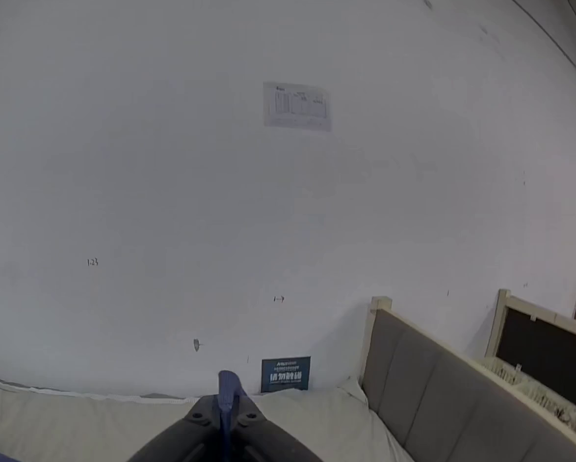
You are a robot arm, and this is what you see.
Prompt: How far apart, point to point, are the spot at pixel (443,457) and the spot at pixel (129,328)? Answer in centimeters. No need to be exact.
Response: 96 cm

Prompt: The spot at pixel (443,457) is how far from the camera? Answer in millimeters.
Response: 410 mm

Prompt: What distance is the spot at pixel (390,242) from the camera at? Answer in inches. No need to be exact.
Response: 39 in

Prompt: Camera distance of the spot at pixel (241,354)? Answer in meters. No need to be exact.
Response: 0.86 m

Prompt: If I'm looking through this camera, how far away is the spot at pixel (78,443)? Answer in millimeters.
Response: 424 mm

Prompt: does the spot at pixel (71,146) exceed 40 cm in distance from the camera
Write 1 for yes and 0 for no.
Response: 1

